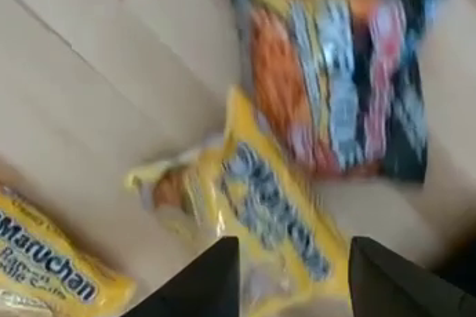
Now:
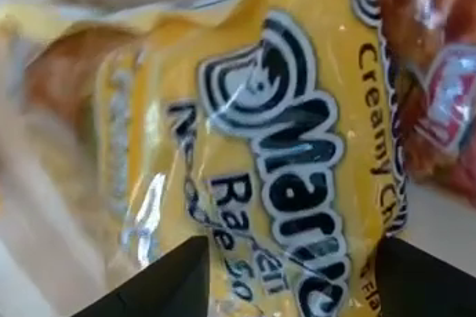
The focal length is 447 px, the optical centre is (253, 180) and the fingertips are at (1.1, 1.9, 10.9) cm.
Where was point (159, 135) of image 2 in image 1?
[214, 192]
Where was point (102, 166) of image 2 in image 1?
[197, 217]
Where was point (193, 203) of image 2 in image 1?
[236, 213]
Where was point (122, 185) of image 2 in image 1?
[207, 220]
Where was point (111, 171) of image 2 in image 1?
[201, 217]
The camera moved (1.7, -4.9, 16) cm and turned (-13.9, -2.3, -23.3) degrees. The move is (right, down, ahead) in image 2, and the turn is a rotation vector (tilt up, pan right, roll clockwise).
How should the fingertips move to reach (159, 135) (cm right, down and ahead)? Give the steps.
Same point in image 1: (214, 192)
Lens distortion: small
With the camera's turn undone = (214, 192) rotated by (13.9, 2.3, 23.3) degrees = (251, 72)
Disparity in x = 251 - 159 = 92 px
Pixels from centre = 251 - 253 = -2 px
Depth = (focal length · move right - pixels from centre · move ahead) / disparity = (447 · 1.7 - (-2) · 16) / 92 = (759.9 - (-32)) / 92 = 791.9 / 92 = 8.6 cm
Right of the camera = (x - centre x) · depth / focal length = (159 - 253) · 8.6 / 447 = -1.8 cm
Down from the camera = (y - centre y) · depth / focal length = (135 - 180) · 8.6 / 447 = -0.9 cm
Offset = (right, down, depth) - fingertips = (-1.8, -0.9, 8.6) - (1.1, 1.9, 10.9) = (-2.9, -2.8, -2.3) cm
Between the fingers? no
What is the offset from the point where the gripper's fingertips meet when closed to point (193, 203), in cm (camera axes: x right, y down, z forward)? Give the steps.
Same point in image 1: (236, 213)
Lens distortion: small
With the camera's turn undone = (236, 213) rotated by (13.9, 2.3, 23.3) degrees = (264, 101)
Disparity in y = 101 - 203 = -102 px
Pixels from centre = 101 - 180 = -79 px
Depth = (focal length · move down - pixels from centre · move ahead) / disparity = (447 · (-4.9) - (-79) · 16) / (-102) = (-2190.3 - (-1264)) / (-102) = -926.3 / (-102) = 9.1 cm
Right of the camera = (x - centre x) · depth / focal length = (193 - 253) · 9.1 / 447 = -1.2 cm
Down from the camera = (y - centre y) · depth / focal length = (203 - 180) · 9.1 / 447 = 0.5 cm
Offset = (right, down, depth) - fingertips = (-1.2, 0.5, 9.1) - (1.1, 1.9, 10.9) = (-2.3, -1.4, -1.8) cm
Between the fingers? no
